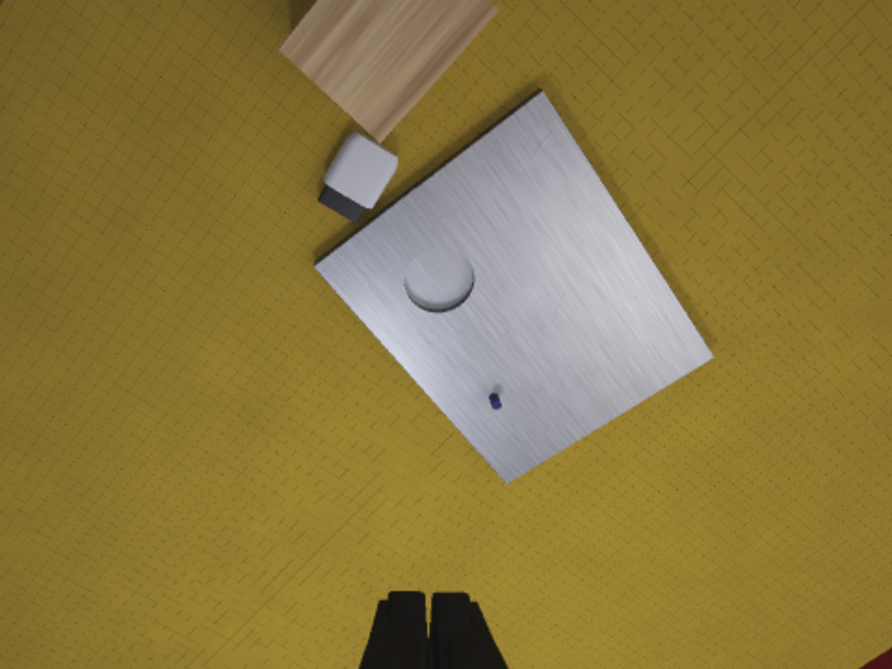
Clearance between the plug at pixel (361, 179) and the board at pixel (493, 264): 0.4 cm
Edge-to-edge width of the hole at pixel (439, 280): 4.4 cm
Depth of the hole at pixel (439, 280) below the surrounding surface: 0.6 cm
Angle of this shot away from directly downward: 27 degrees
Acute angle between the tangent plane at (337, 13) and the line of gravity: 90 degrees
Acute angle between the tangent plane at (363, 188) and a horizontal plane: 1 degree
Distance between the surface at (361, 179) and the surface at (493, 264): 9.8 cm
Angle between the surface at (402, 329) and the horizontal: 0 degrees
